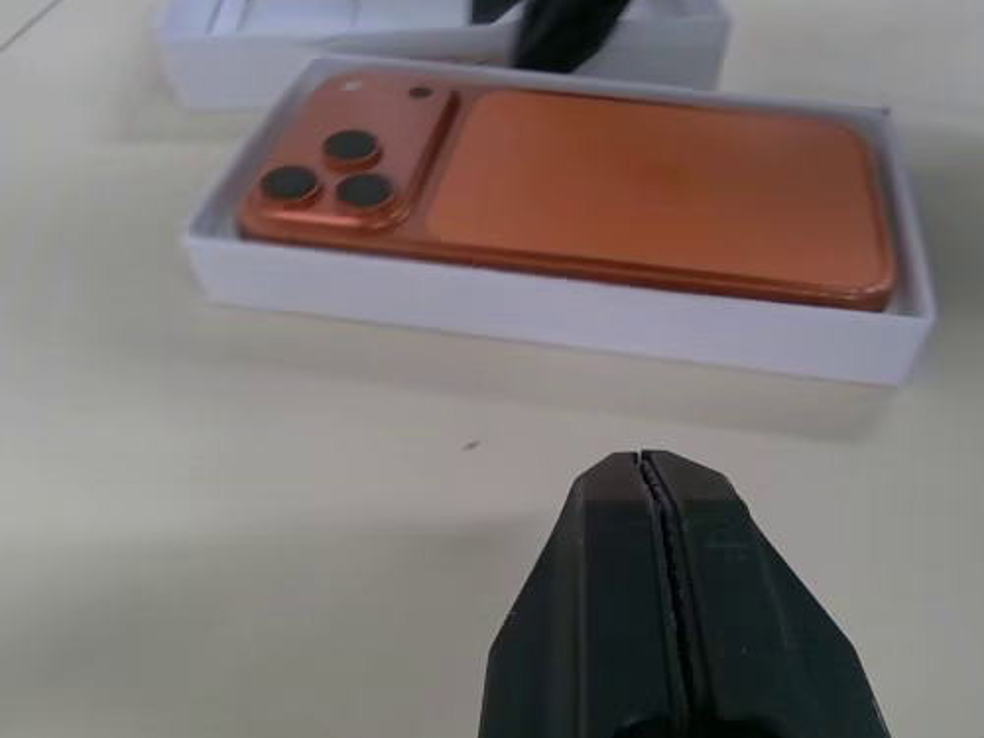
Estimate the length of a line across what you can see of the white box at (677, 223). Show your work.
Physical size ≈ 16.4 cm
Opposite edges: (224, 173), (924, 251)
Apparent size = √((924 − 224)² + (251 − 173)²) = 704 px
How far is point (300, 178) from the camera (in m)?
0.175
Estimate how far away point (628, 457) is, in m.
0.094
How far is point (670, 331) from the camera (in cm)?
16.7
